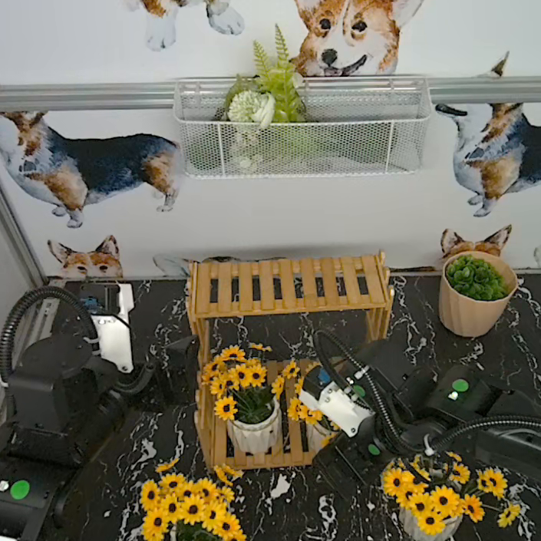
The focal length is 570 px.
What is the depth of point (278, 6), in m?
0.863
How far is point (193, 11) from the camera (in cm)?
86.4
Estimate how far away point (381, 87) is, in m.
0.932
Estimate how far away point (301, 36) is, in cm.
89.6
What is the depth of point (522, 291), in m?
1.222
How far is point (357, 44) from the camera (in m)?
0.911
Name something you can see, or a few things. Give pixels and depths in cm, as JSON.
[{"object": "white wire mesh basket", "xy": [370, 125], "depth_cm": 86.0}, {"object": "green fern white flower", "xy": [273, 94], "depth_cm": 83.5}]
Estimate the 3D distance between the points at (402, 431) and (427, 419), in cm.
3.3
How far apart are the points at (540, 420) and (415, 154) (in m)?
0.590
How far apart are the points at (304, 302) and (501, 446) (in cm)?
37.7
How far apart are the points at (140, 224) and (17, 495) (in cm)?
80.2
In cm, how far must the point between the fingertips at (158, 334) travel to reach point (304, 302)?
22.9
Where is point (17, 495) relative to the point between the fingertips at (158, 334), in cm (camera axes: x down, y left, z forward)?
12.5, 6.1, -22.8
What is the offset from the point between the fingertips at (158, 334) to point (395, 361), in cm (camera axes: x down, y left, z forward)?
2.7, -26.9, -8.2
